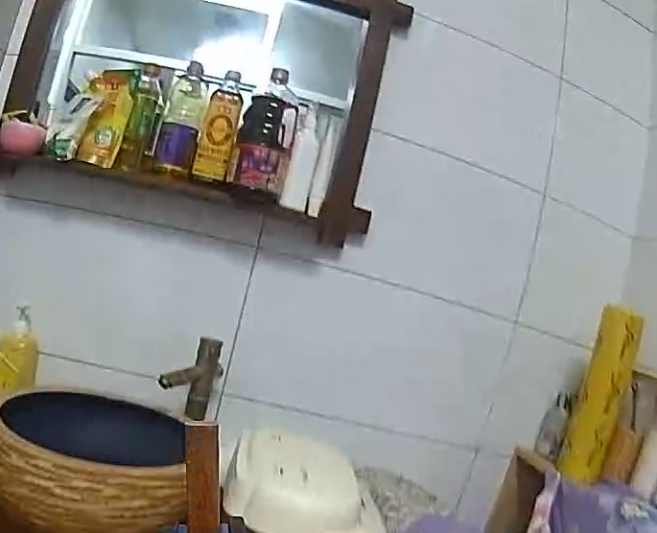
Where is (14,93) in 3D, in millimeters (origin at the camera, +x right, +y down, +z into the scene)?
(-592, -372, 1017)

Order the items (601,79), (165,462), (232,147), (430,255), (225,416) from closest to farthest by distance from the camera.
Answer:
(165,462) → (232,147) → (225,416) → (430,255) → (601,79)

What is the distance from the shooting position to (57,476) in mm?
662

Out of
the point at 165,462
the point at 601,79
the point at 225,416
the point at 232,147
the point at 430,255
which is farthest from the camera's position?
the point at 601,79

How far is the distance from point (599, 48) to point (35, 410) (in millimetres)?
1520

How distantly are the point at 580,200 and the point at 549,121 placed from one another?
196 millimetres

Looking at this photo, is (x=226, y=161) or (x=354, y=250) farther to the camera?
(x=354, y=250)

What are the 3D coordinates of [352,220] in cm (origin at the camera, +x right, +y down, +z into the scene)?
(4.8, -8.9, 114.5)

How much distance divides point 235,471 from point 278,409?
1.367 feet

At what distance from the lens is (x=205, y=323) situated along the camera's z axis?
1131 mm

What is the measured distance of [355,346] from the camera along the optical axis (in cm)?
119.9

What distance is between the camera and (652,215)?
1302 millimetres

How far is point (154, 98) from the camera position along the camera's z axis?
3.401 ft

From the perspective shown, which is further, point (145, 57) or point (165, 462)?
point (145, 57)

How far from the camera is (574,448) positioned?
1.100 meters

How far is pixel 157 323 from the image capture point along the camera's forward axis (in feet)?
3.640

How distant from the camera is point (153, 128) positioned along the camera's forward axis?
1.034 metres

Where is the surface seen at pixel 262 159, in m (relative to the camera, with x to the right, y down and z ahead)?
(-0.110, -0.190, 1.025)

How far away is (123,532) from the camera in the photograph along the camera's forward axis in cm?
70.4

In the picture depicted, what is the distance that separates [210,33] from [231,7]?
7.4cm

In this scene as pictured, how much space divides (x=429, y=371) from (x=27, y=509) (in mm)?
848

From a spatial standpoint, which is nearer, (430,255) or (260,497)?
(260,497)

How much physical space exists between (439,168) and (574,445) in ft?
2.067
